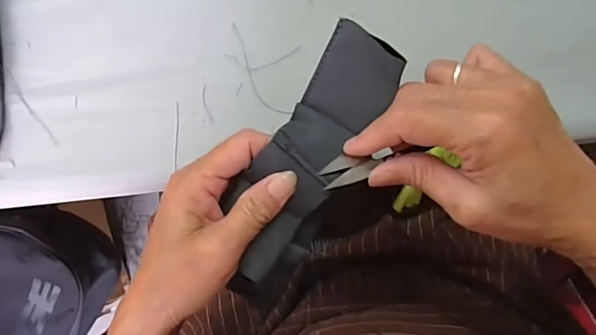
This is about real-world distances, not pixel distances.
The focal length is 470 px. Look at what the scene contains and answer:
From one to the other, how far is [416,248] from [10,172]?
326 mm

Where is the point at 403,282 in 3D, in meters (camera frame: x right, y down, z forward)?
(0.092, 0.100, 0.405)

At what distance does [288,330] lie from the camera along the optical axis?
15.07 inches

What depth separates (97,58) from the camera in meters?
0.35

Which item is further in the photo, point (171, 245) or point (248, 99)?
point (248, 99)

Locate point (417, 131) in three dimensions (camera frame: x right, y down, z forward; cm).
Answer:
(5.7, -1.7, 22.2)

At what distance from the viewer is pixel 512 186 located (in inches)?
8.43

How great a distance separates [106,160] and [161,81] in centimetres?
7.4

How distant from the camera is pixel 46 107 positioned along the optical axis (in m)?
0.36

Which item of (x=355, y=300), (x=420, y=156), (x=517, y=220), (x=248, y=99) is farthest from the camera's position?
(x=355, y=300)

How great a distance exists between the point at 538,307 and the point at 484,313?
0.04 meters

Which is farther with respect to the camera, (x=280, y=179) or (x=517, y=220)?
(x=280, y=179)

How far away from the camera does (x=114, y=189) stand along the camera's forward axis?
0.36m

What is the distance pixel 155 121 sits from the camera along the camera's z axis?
355 mm

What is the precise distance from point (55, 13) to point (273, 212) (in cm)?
24.0

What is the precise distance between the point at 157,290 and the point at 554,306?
1.021 feet

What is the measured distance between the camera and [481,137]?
0.691 ft

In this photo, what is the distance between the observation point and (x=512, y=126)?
0.21 m

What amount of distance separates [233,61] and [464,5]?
0.18m

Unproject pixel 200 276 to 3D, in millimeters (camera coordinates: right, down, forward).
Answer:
(-50, 56, 239)

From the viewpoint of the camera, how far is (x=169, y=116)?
0.35 m

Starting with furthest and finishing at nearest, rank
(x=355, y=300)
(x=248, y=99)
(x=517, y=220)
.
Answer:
(x=355, y=300)
(x=248, y=99)
(x=517, y=220)

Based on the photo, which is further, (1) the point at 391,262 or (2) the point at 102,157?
(1) the point at 391,262
